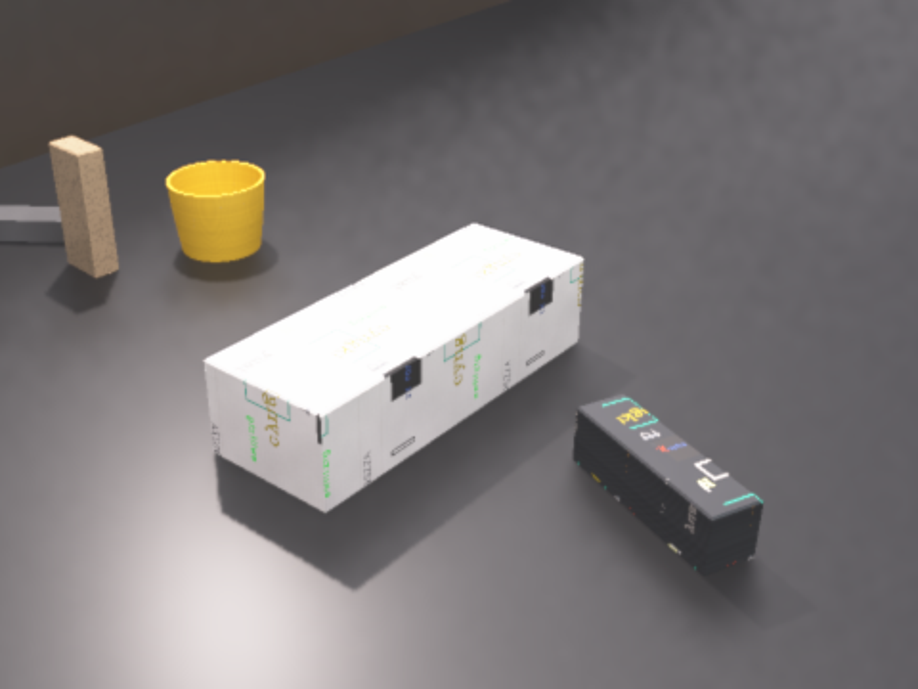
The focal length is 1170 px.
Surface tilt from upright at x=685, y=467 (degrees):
90
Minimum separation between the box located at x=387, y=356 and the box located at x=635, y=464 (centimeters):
5.1
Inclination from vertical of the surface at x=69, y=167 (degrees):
1
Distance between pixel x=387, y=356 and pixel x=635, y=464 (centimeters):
10.1
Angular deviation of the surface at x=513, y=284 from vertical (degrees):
89
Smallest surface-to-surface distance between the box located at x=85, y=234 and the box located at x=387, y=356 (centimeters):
16.9
